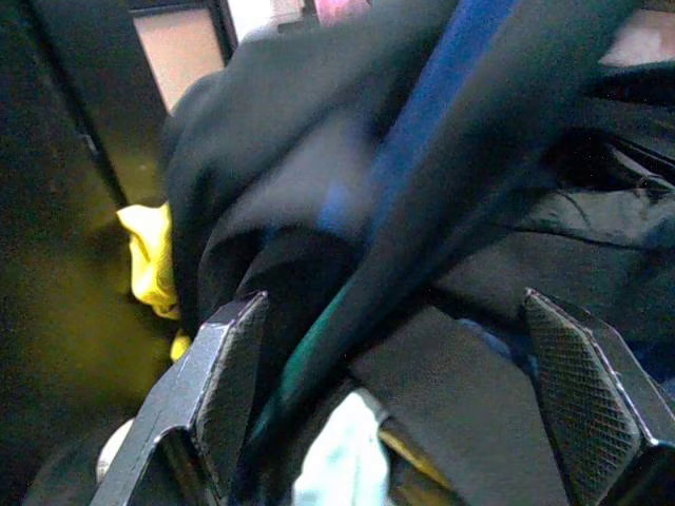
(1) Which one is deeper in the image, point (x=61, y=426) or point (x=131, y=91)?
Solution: Point (x=131, y=91)
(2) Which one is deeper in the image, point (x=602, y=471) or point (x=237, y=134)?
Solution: Point (x=237, y=134)
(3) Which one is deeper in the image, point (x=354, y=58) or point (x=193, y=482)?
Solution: Point (x=354, y=58)
